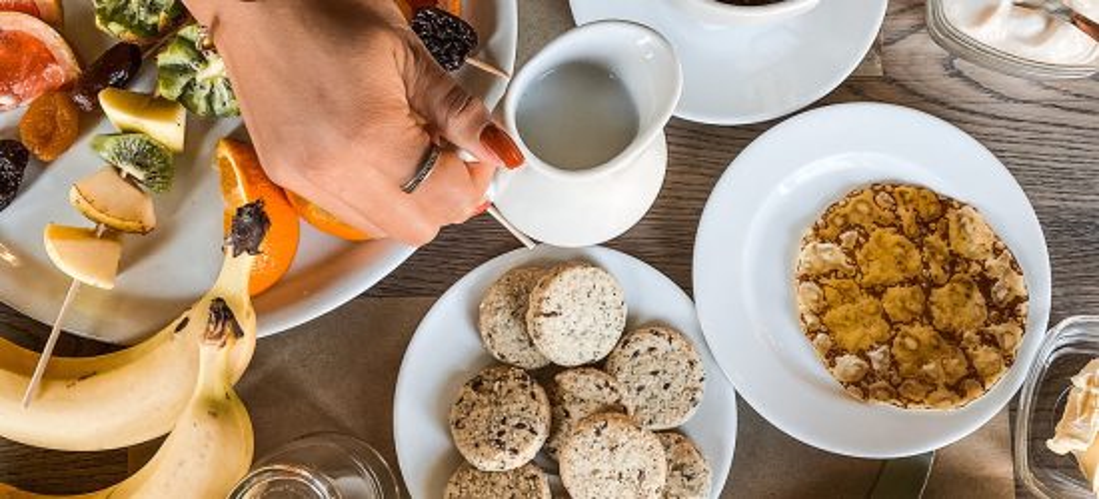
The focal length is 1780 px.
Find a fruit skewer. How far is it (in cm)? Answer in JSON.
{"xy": [114, 196], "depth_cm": 97.4}
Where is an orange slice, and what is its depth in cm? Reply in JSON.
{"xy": [274, 204], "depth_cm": 95.1}
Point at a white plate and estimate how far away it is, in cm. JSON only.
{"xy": [770, 252], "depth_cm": 102.2}
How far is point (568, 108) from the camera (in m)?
0.917
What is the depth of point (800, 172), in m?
1.019
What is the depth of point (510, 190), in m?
0.928
